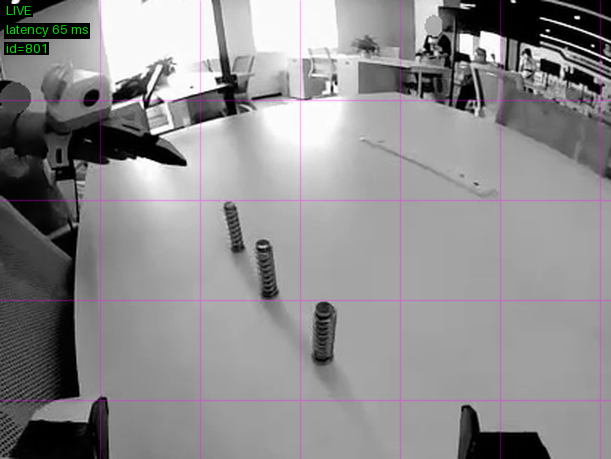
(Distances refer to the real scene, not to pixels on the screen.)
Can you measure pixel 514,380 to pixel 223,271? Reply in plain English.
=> The segment joining pixel 514,380 and pixel 223,271 has a length of 29 centimeters.
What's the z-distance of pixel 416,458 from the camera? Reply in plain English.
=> The z-distance from the camera to pixel 416,458 is 15 centimeters.
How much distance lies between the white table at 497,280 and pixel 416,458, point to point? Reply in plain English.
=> The Euclidean distance from the white table at 497,280 to pixel 416,458 measures 21 centimeters.
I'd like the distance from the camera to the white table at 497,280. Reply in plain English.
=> In camera coordinates, the white table at 497,280 has a depth of 29 centimeters.
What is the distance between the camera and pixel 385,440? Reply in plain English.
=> In camera coordinates, pixel 385,440 has a depth of 17 centimeters.
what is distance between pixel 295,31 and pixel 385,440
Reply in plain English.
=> The distance of pixel 295,31 from pixel 385,440 is about 516 centimeters.
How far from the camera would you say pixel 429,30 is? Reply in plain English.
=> Relative to the camera, pixel 429,30 sits at a depth of 367 centimeters.
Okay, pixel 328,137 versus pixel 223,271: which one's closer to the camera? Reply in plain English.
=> Comparing pixel 328,137 and pixel 223,271, the smaller distance from the camera belongs to pixel 223,271.
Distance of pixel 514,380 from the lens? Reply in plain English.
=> The camera is separated from pixel 514,380 by 19 centimeters.
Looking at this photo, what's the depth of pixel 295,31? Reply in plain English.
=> In camera coordinates, pixel 295,31 has a depth of 418 centimeters.
